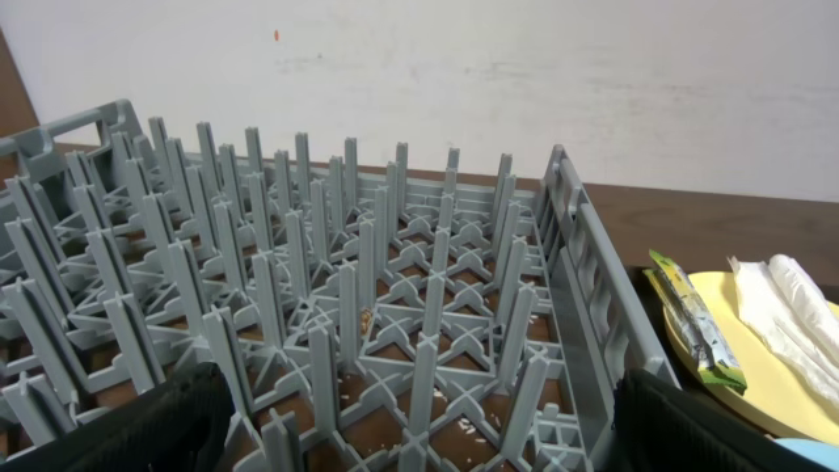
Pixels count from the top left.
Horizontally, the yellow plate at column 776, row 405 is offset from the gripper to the right.
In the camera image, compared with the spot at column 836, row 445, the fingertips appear higher.
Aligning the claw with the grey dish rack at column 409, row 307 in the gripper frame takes 1.0 cm to the left and 12.6 cm down.
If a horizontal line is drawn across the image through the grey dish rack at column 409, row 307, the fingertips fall below it.
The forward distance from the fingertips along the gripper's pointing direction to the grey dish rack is 20.7 cm.
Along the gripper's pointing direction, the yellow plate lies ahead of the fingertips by 14.0 cm.
